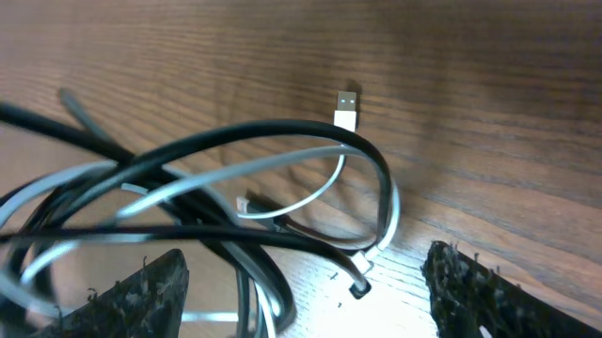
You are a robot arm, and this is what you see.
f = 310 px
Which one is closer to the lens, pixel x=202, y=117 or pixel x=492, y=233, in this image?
pixel x=492, y=233

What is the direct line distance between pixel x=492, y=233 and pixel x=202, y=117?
23.7 centimetres

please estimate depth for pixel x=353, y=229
20.5 centimetres

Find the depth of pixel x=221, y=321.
26.4 centimetres

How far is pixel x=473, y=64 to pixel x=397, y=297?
14.6 centimetres

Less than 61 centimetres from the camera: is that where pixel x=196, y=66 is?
yes

